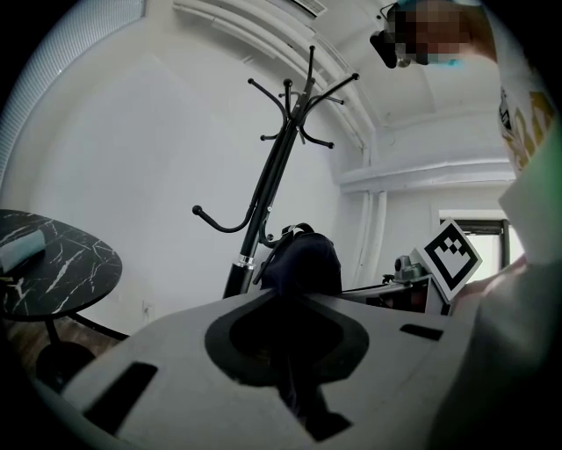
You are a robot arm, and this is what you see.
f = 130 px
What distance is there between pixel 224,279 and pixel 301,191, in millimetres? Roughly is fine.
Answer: 994 mm.
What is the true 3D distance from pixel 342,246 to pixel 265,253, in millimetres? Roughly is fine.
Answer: 985 mm.
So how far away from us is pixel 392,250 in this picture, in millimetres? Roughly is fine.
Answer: 1138 mm.
